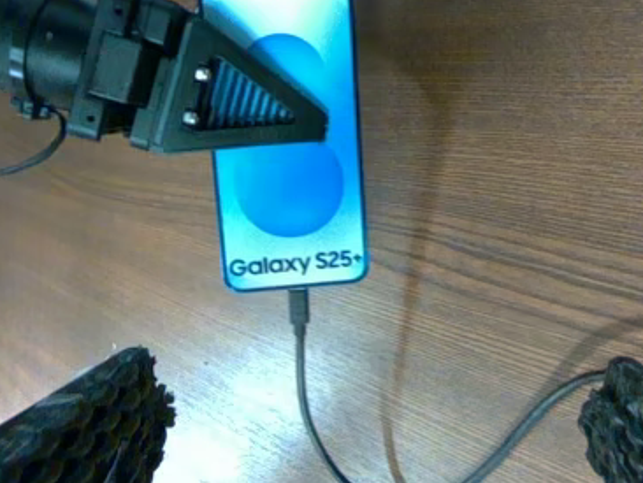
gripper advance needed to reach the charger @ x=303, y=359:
20 centimeters
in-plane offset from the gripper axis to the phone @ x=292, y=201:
5 centimeters left, 6 centimeters down
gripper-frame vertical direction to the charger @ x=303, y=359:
down
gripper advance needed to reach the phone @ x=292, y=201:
18 centimeters
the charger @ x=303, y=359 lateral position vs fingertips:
5 centimeters left
